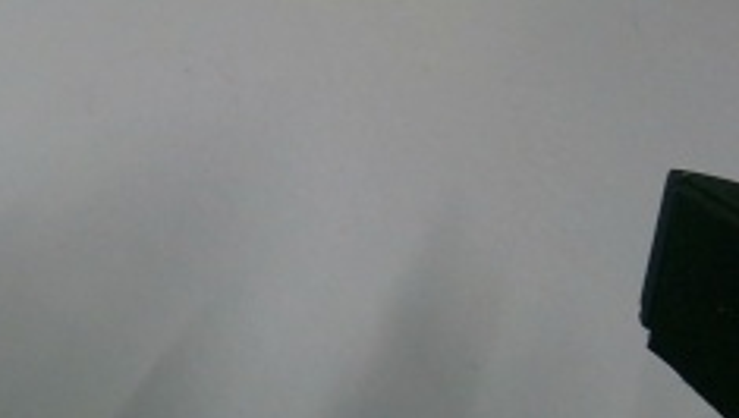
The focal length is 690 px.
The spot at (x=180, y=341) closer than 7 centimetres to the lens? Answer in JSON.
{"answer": false}
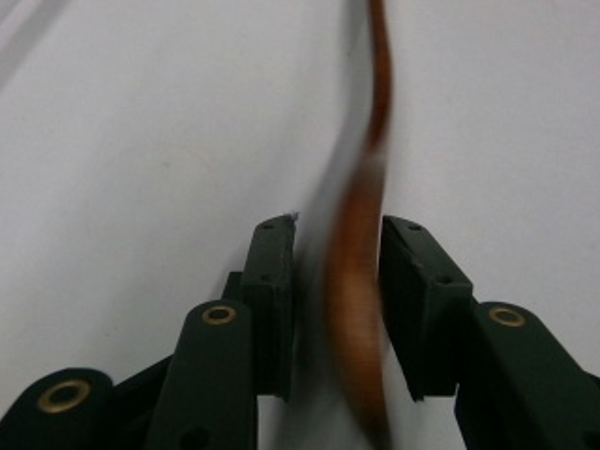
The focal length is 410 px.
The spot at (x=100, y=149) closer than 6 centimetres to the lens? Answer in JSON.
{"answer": false}
